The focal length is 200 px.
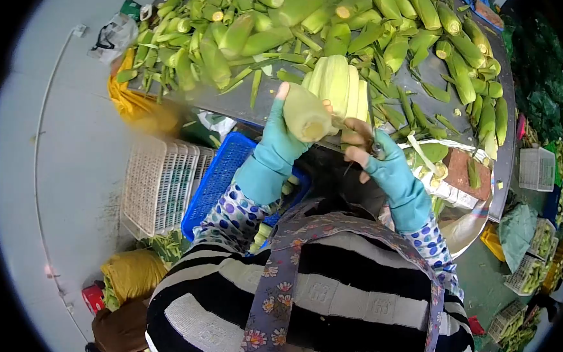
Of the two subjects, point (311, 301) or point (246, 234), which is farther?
point (246, 234)

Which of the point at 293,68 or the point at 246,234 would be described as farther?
the point at 293,68

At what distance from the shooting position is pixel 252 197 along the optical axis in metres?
0.344

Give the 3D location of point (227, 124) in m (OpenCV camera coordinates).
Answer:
(-0.389, -0.366, 1.343)

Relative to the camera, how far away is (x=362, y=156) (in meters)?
0.290

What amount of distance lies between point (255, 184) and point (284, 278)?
7.87 inches

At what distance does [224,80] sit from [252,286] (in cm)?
67.4

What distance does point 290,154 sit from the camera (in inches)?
13.81

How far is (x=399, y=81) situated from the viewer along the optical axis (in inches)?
20.01

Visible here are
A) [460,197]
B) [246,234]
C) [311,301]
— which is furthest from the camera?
[460,197]

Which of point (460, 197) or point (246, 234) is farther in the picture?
point (460, 197)

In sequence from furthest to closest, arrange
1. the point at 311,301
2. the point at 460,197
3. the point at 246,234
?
1. the point at 460,197
2. the point at 246,234
3. the point at 311,301

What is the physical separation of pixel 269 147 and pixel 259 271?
21.2cm

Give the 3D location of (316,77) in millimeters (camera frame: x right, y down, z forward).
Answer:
(87, -252, 457)

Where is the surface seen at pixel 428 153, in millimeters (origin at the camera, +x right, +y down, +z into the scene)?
(409, -61, 440)

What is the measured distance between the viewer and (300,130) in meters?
0.288

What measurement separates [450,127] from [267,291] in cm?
68.0

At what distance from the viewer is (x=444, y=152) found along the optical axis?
0.432 m

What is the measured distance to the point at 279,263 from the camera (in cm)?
18.3

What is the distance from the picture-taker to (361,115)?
0.483 m

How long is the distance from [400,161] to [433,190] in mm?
366

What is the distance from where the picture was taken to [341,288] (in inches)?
6.16

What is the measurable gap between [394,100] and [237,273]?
0.626 m
